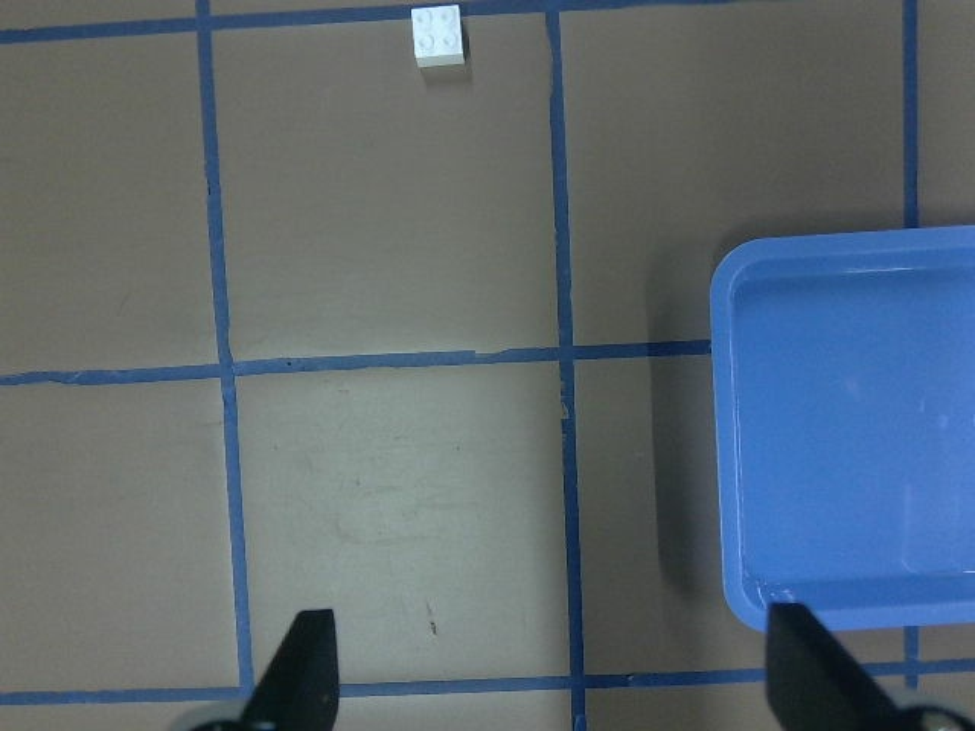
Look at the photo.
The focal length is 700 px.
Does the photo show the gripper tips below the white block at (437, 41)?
Yes.

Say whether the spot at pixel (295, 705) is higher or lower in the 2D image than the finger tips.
The spot at pixel (295, 705) is lower in the 2D image.

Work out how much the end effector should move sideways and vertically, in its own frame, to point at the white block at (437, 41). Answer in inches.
Go 1.9 inches left and 9.6 inches up.

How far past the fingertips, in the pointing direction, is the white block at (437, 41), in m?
The white block at (437, 41): 0.341 meters.

